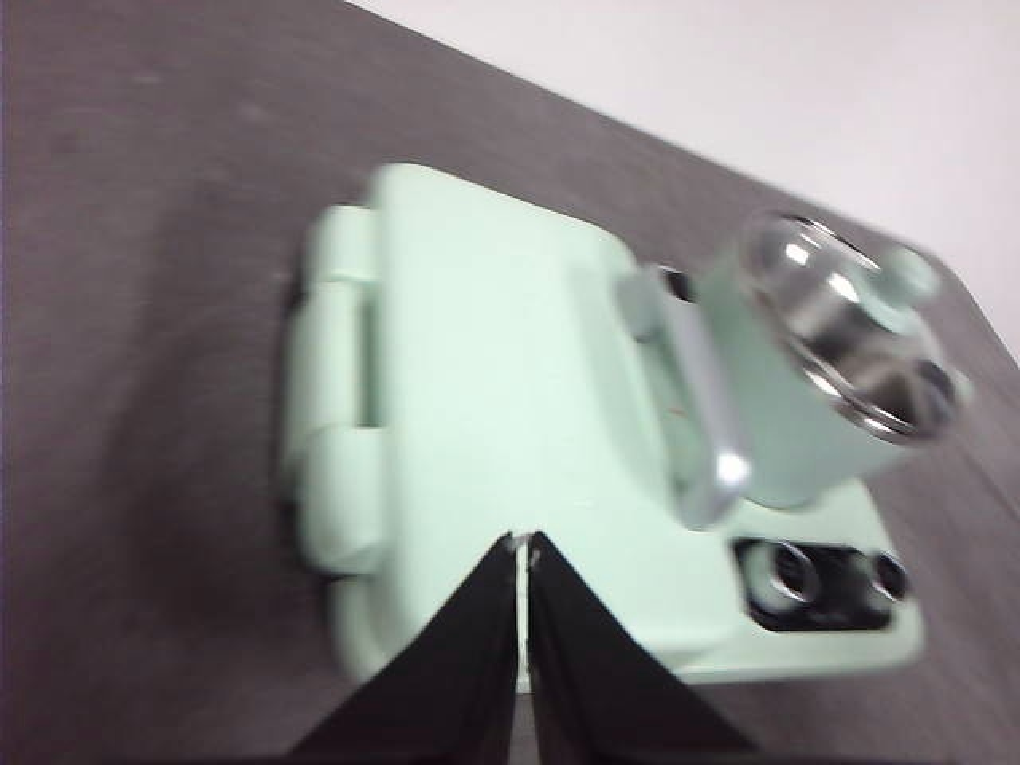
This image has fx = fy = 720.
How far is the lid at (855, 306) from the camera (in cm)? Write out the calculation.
True size ≈ 15.0 cm
Edges: (777, 216), (953, 419)
Size in pixels = √((953 − 777)² + (419 − 216)²) = 269 px
Distance from the camera = focal length × true size ÷ size in pixels = 720 × 15.0 ÷ 269 = 40.1 cm
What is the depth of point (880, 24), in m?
0.71
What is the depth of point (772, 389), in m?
0.37
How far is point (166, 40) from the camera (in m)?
0.48
